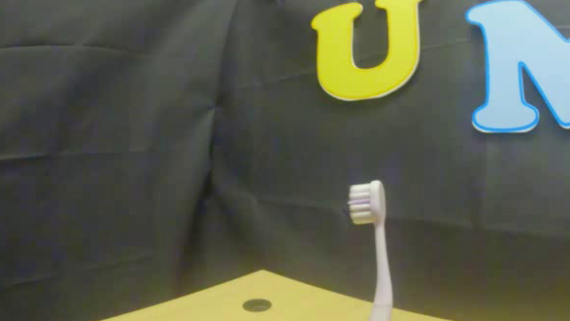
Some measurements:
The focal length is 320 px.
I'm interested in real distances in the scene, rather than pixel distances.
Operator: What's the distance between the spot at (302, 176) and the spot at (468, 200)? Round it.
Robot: around 0.39 meters
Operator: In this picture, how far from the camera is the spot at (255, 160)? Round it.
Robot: around 0.86 meters
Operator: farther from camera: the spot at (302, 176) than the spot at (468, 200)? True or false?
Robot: true
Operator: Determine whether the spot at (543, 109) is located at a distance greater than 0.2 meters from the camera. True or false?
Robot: true
